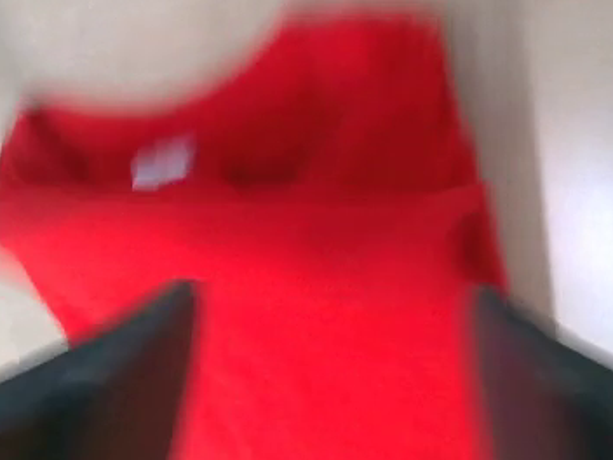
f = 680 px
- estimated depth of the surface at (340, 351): 0.26 metres
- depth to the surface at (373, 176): 0.25 metres
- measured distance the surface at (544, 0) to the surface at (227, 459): 0.23 metres
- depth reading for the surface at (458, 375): 0.25 metres
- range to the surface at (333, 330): 0.26 metres
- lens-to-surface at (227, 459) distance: 0.31 metres
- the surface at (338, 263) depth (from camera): 0.24 metres
